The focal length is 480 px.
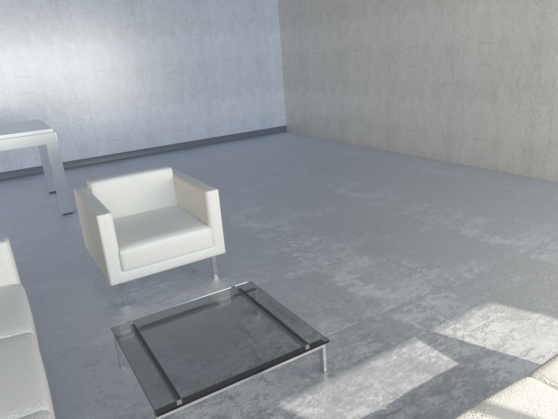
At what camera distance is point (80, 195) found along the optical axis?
3171mm

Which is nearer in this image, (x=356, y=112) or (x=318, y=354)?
(x=318, y=354)

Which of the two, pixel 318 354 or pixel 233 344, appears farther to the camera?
pixel 318 354

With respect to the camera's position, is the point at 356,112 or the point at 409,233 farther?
the point at 356,112

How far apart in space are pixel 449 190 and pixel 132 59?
16.2 feet

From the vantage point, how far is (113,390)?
2.17m

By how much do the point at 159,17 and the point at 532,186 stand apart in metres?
5.54

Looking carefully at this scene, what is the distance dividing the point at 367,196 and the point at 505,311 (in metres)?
2.23

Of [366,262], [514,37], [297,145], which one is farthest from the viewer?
[297,145]

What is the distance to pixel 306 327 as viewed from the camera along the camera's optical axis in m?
2.20

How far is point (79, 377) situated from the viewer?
2289 millimetres

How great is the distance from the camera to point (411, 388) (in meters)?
2.05

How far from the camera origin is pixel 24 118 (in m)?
6.53

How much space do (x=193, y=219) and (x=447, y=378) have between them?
72.6 inches

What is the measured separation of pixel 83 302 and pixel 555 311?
8.89 feet

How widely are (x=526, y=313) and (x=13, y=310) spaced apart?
2507 millimetres

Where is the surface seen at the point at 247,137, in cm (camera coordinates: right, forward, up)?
(-54, 832, 123)

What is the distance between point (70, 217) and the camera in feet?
15.5

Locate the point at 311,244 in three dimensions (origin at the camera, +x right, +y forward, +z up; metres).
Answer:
(0.25, 3.63, -0.26)

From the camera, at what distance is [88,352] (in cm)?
248

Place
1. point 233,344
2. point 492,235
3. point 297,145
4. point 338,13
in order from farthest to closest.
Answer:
point 297,145 > point 338,13 > point 492,235 > point 233,344

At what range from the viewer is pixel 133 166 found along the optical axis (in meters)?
6.84

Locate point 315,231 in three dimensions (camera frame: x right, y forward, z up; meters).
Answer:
(0.29, 3.87, -0.18)
